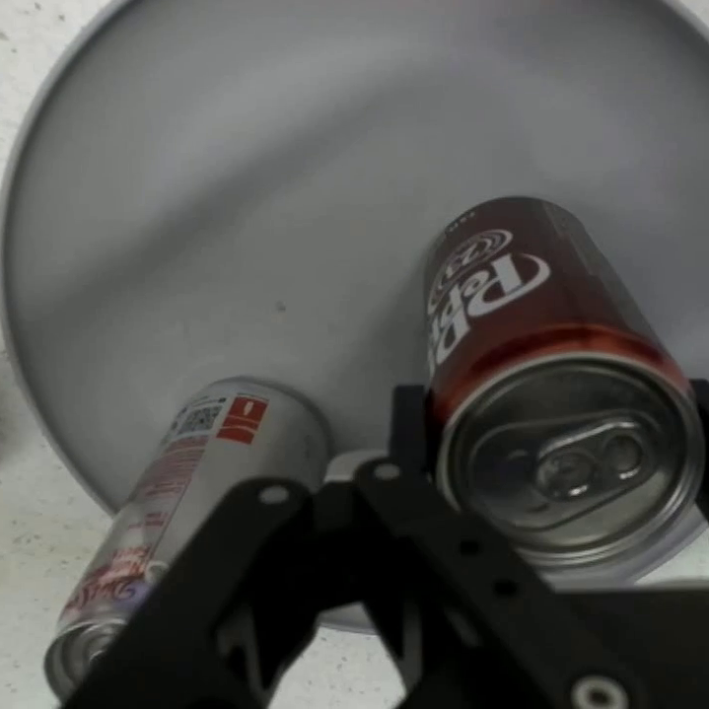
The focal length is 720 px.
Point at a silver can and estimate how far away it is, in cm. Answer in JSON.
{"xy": [176, 501], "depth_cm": 20.2}
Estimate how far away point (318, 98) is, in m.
0.214
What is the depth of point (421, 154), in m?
0.220
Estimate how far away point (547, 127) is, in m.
0.215
